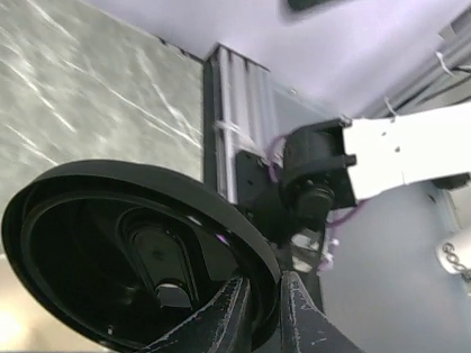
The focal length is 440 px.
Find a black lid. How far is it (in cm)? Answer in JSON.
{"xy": [121, 246], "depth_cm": 15.4}
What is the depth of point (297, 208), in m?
0.429
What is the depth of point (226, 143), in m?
0.550
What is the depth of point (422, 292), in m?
0.691
